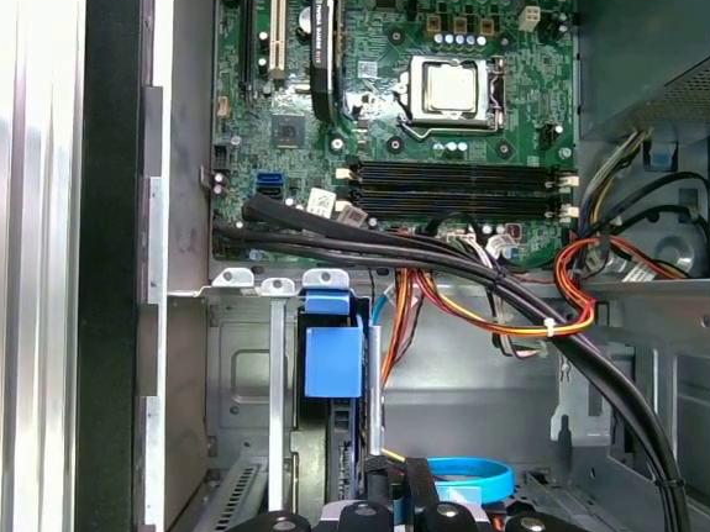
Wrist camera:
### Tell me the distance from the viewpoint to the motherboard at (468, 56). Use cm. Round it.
34 cm.

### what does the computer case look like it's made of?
it looks like it's made of metal.

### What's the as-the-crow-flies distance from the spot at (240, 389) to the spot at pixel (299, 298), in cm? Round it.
17 cm.

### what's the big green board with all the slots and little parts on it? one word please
motherboard

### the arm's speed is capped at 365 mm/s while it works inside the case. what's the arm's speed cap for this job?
the arm's speed is capped at 365 mm/s.

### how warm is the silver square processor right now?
i can't tell its temperature from a photo.

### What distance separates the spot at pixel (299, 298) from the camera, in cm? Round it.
19 cm.

